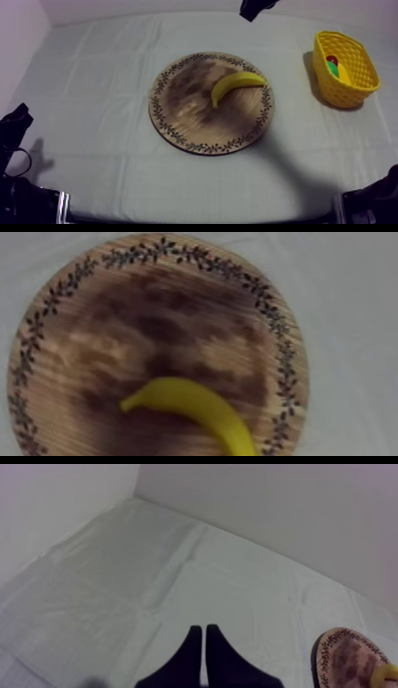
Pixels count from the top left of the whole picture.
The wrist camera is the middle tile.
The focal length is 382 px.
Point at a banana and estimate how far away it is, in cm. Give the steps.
Pixel: (195, 407)
Edge pixels: (141, 388), (253, 441)
Size in the image = sqrt((253 - 141)^2 + (441 - 388)^2) = 124 px
Real size: about 11.3 cm
Distance from the camera = focal length * real size / size in the image = 382 * 11.3 / 124 = 34.8 cm
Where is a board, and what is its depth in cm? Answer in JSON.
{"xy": [94, 366], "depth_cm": 34.7}
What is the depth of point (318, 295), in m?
0.404
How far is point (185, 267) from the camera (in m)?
0.366
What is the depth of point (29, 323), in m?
0.326
